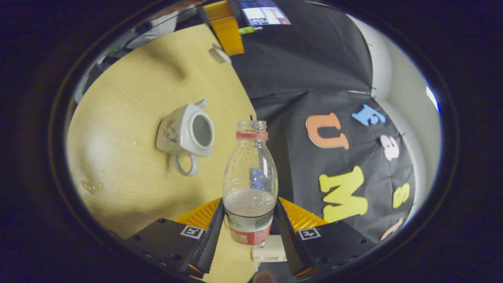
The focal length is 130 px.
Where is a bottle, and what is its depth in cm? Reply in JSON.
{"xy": [250, 175], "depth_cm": 11.3}
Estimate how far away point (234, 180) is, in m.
0.116
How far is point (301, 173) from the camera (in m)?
0.721
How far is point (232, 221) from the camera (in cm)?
12.1
